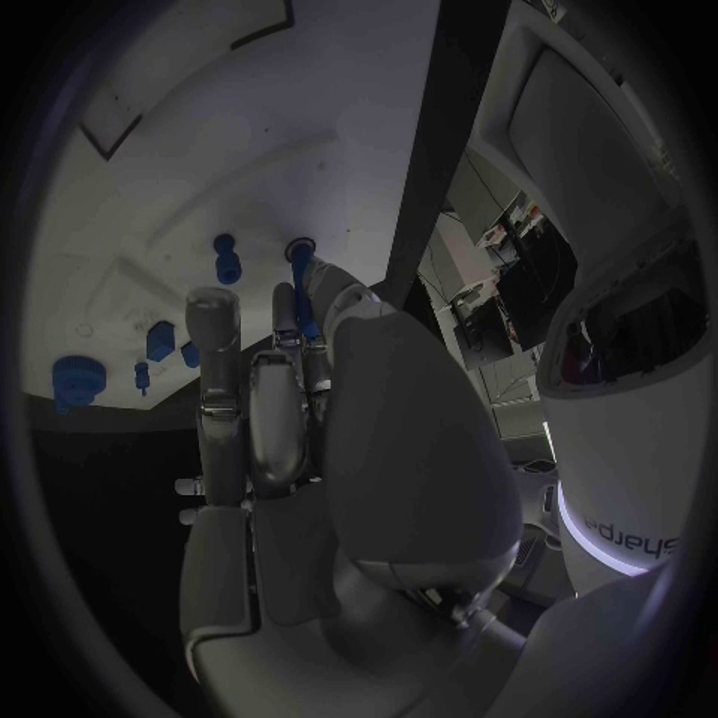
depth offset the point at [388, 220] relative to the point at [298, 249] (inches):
1.1
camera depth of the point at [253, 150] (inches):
2.5
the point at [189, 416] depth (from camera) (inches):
13.4
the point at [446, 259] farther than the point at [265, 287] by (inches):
43.3
